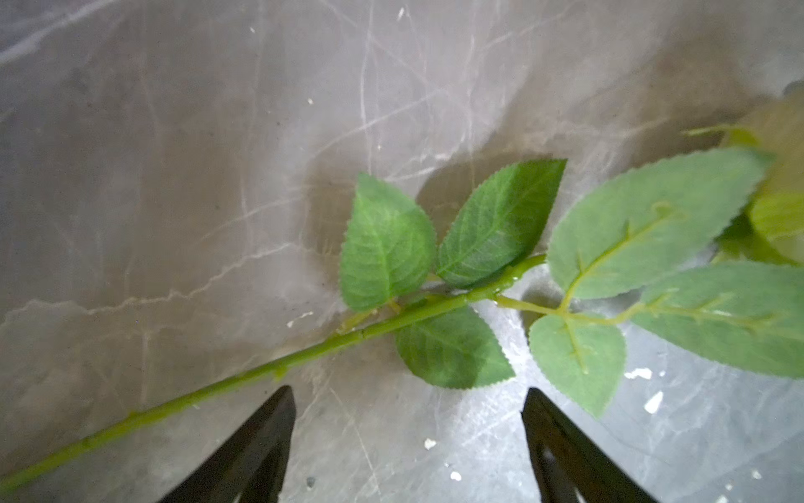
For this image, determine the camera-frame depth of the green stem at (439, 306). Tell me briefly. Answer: Maybe 11.3 cm.
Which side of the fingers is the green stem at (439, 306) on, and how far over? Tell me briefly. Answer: 1.4 cm right, approximately.
